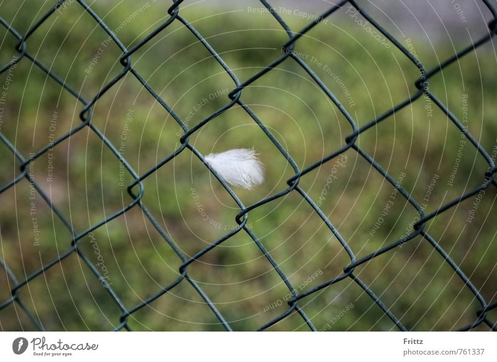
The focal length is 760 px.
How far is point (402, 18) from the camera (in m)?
0.612
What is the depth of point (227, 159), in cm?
47.2
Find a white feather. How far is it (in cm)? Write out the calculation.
Pixel: (238, 167)
Edge pixels: (205, 156), (263, 176)
Apparent size = √((263 - 205)² + (176 - 156)²) = 61 px
Physical size ≈ 3.8 cm
Distance from the camera = focal length · physical size / apparent size = 760 · 3.8 / 61 = 47.3 cm
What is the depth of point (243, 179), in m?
0.468
